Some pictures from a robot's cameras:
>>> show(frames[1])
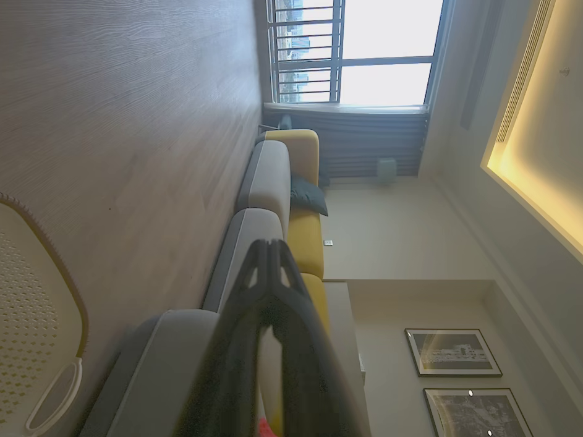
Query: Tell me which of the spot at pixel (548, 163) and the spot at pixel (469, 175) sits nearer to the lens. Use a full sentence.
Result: Checking the spot at pixel (548, 163) against the spot at pixel (469, 175), the one with less depth is the spot at pixel (548, 163).
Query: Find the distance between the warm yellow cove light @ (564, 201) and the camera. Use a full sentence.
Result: The picture puts the warm yellow cove light @ (564, 201) at a depth of 2.64 m.
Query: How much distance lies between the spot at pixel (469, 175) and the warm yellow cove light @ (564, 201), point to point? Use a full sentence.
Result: A string stretched from the spot at pixel (469, 175) to the warm yellow cove light @ (564, 201) would measure 1.04 m.
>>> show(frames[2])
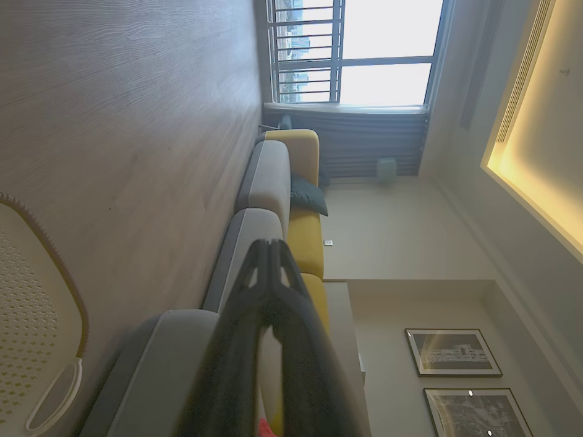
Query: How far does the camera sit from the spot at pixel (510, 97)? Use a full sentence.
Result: The camera sees the spot at pixel (510, 97) at a depth of 3.07 m.
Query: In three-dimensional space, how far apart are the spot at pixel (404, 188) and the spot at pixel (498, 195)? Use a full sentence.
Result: The 3D distance between the spot at pixel (404, 188) and the spot at pixel (498, 195) comes to 0.99 m.
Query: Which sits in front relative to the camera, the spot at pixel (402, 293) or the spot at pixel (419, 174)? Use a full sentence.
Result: In the depth comparison of the spot at pixel (402, 293) and the spot at pixel (419, 174), the closer one is the spot at pixel (402, 293).
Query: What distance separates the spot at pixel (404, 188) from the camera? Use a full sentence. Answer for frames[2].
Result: The picture puts the spot at pixel (404, 188) at a depth of 3.78 m.
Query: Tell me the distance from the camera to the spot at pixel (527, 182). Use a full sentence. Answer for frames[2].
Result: Measured from the camera, the spot at pixel (527, 182) is 3.04 m away.
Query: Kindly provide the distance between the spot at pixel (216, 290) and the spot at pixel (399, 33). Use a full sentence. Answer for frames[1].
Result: Between the spot at pixel (216, 290) and the spot at pixel (399, 33), the distance is 3.95 m.
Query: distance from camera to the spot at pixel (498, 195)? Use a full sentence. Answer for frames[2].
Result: The z-distance from the camera to the spot at pixel (498, 195) is 3.09 m.
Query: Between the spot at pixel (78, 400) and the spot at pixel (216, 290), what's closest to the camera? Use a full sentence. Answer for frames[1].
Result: Looking at the spot at pixel (78, 400) and the spot at pixel (216, 290), the camera sits closer to the spot at pixel (78, 400).
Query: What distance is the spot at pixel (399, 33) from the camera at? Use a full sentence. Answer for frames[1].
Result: The spot at pixel (399, 33) lies at roughly 3.76 m from the camera.
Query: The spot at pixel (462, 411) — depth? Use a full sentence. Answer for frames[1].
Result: Looking through the camera, the spot at pixel (462, 411) is about 1.95 m away.
